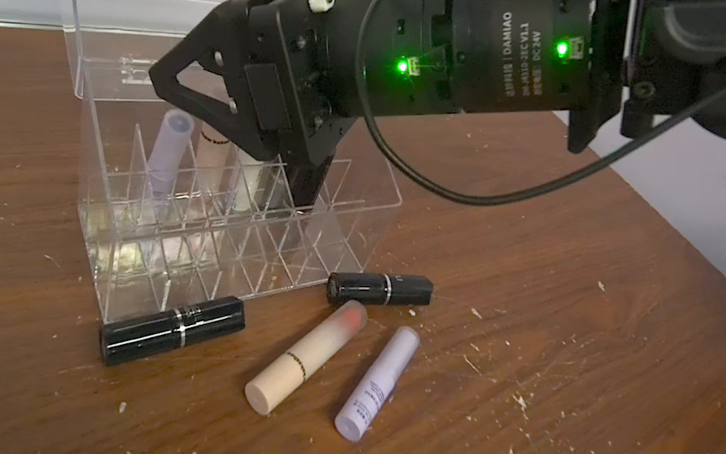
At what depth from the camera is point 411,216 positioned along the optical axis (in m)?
0.46

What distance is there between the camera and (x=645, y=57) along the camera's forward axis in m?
0.16

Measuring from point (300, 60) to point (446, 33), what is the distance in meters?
0.06

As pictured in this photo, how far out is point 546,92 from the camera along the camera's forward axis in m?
0.18

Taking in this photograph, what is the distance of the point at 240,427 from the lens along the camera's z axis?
278mm

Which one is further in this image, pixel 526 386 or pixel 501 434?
pixel 526 386

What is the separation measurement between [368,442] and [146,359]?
0.429ft

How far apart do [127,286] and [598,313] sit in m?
0.39

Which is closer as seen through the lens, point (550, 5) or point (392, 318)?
point (550, 5)

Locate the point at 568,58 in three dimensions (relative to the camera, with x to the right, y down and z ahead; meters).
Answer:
(0.070, -0.054, 0.177)

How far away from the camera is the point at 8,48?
39.1cm

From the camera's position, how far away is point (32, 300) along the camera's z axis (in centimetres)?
27.6

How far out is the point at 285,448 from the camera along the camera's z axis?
0.28 meters

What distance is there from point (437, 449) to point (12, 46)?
42.5cm

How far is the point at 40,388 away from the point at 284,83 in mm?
186

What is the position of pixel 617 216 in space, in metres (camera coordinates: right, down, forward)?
(0.292, -0.013, 0.609)

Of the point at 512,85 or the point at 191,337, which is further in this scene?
the point at 191,337

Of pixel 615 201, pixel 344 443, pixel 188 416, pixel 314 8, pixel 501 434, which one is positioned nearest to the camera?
pixel 314 8

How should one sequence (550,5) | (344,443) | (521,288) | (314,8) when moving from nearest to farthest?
(550,5) < (314,8) < (344,443) < (521,288)

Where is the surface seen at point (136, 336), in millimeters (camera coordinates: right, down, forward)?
(-119, 53, 268)

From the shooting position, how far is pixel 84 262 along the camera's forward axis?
0.30 meters

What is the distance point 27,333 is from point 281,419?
0.14 metres

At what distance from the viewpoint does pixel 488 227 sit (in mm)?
494
